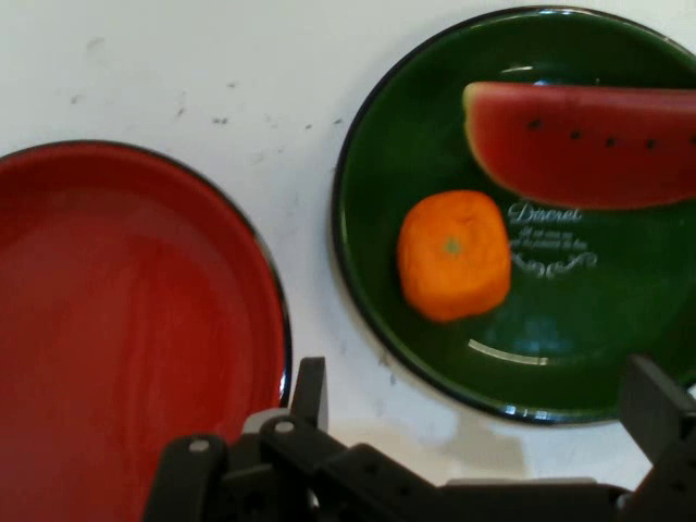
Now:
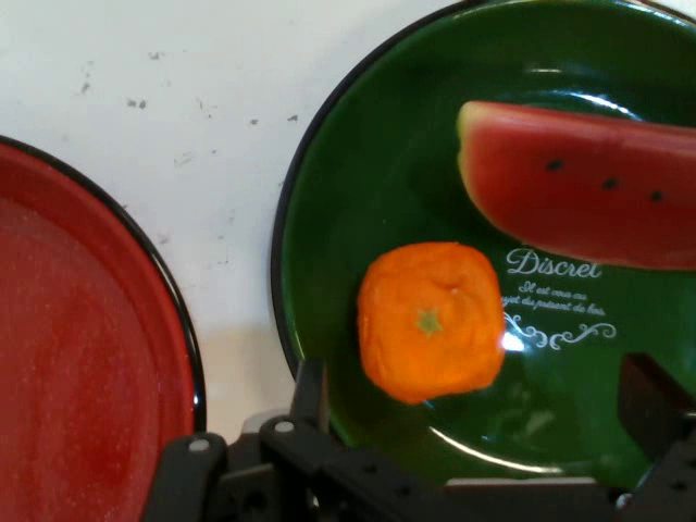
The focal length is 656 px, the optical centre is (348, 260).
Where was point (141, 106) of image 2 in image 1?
[224, 122]
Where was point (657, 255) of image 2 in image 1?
[621, 194]
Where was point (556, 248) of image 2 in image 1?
[546, 197]
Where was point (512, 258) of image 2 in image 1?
[513, 210]
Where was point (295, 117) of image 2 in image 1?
[339, 121]
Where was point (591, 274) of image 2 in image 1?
[574, 217]
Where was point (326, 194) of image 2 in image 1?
[368, 171]
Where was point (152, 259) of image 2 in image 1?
[245, 222]
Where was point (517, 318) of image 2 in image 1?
[520, 254]
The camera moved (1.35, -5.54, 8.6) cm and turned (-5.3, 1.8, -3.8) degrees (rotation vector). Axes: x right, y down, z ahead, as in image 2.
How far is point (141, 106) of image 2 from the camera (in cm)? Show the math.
In image 1: (224, 122)
Lens distortion: small
Without the rotation = (224, 122) rotated by (5.3, -1.8, 3.8) degrees = (211, 47)
Shift in x = 211 − 141 = 70 px
Pixels from centre = 211 − 348 = -137 px
Depth = (focal length × move right − pixels from centre × move ahead) / shift = (656 × 1.35 − (-137) × 8.6) / 70 = (885.6 − (-1178.2)) / 70 = 2063.8 / 70 = 29.5 cm
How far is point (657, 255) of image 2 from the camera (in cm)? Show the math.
In image 1: (621, 194)
Lens distortion: small
Without the rotation = (621, 194) rotated by (5.3, -1.8, 3.8) degrees = (606, 151)
Shift in y = 151 − 255 = -104 px
Pixels from centre = 151 − 260 = -109 px
Depth = (focal length × move down − pixels from centre × move ahead) / shift = (656 × (-5.54) − (-109) × 8.6) / (-104) = (-3634.24 − (-937.4)) / (-104) = -2696.84 / (-104) = 25.9 cm
